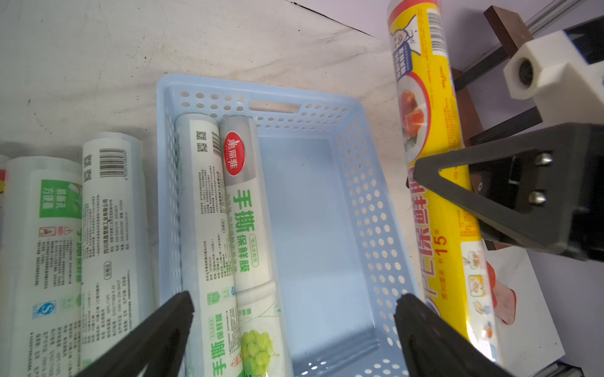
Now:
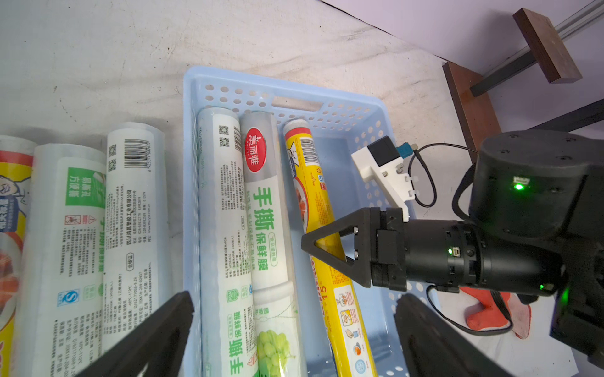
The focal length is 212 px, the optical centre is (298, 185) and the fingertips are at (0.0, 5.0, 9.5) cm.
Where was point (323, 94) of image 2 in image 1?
[301, 96]
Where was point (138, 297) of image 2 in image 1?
[116, 305]
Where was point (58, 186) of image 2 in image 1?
[32, 199]
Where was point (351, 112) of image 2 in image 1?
[329, 112]
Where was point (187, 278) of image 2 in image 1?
[164, 284]
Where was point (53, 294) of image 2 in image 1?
[29, 307]
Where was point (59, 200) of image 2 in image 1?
[33, 212]
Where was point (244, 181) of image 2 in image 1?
[224, 184]
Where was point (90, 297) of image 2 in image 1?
[68, 308]
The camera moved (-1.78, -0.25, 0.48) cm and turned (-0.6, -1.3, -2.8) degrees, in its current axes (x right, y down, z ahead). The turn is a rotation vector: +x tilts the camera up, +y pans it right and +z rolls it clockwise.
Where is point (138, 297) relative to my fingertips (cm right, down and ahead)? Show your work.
Match in image 1: (116, 305)
Lens distortion: small
With the camera's turn undone = (116, 305) rotated by (0.6, 1.3, 2.8) degrees = (120, 291)
Shift in x = 120 - 138 = -18 px
Pixels from centre = 120 - 298 = -178 px
Depth = (focal length * move right - pixels from centre * move ahead) / shift = (212 * (-1.78) - (-178) * 0.48) / (-18) = (-377.36 - (-85.44)) / (-18) = -291.92 / (-18) = 16.2 cm
Right of the camera ~ -12.3 cm
Down from the camera ~ 8.0 cm
From the fingertips = (right, down, depth) - fingertips = (-12.3, 8.0, 16.2) - (0.0, 5.0, 9.5) = (-12.3, 3.0, 6.7) cm
Would the fingertips close on that exact spot? no
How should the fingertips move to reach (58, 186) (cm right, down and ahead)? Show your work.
Match in image 1: (32, 199)
Lens distortion: small, but non-square pixels can throw off triangulation
Estimated depth ~ 16.8 cm
Right of the camera = (x - centre x) * depth / focal length = (58 - 298) * 16.8 / 212 = -19.0 cm
Down from the camera = (y - centre y) * depth / focal length = (186 - 185) * 16.8 / 212 = 0.1 cm
From the fingertips = (right, down, depth) - fingertips = (-19.0, 0.1, 16.8) - (0.0, 5.0, 9.5) = (-19.0, -4.9, 7.3) cm
Would the fingertips close on that exact spot? no
